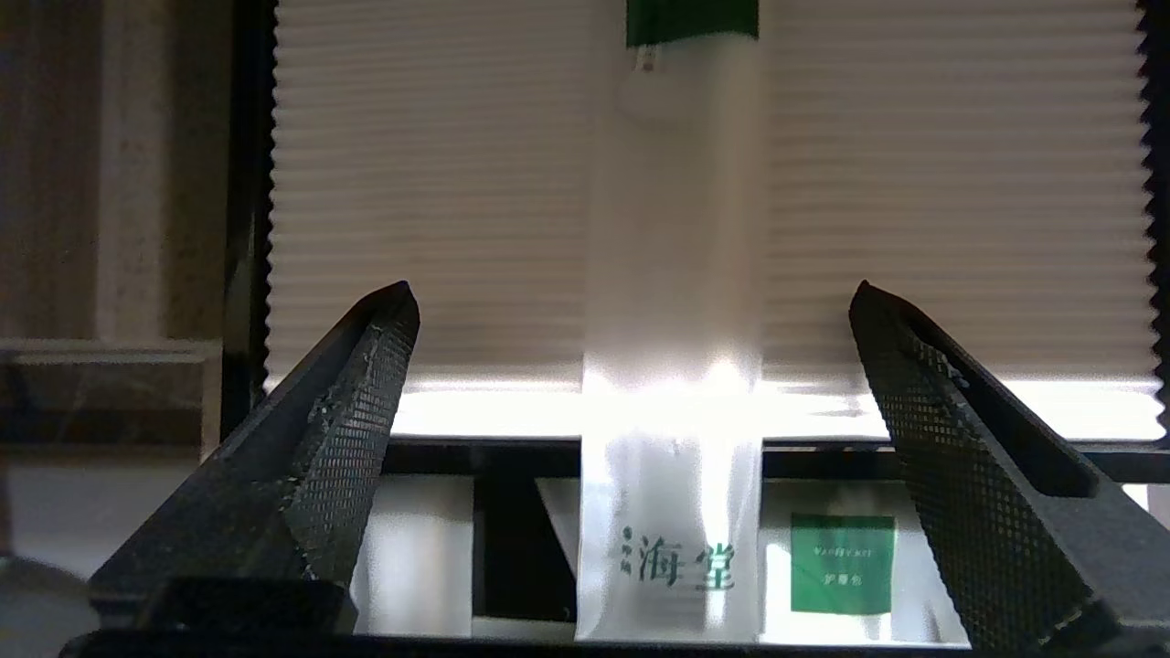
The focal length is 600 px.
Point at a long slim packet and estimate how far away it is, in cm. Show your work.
Location: (672, 366)
Opposite edges: (585, 333), (761, 337)
Apparent size = sqrt((761 - 585)^2 + (337 - 333)^2) = 176 px
Actual size ≈ 3.6 cm
Depth = focal length * actual size / apparent size = 600 * 3.6 / 176 = 12.3 cm
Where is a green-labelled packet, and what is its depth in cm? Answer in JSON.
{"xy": [841, 563], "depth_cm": 16.9}
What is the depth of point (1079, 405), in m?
0.126
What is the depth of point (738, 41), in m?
0.124
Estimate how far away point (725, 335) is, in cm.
12.0
